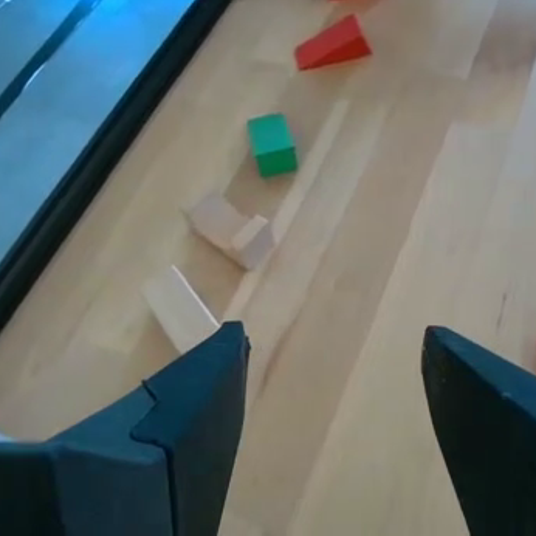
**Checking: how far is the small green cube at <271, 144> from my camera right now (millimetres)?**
Approx. 384 mm

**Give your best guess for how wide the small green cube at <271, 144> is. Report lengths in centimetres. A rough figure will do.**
Approx. 3 cm

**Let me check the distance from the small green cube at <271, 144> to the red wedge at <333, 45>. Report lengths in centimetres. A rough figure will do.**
Approx. 13 cm

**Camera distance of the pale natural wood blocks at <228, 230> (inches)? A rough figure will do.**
Approx. 14 in

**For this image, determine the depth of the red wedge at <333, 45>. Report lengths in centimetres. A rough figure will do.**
Approx. 44 cm

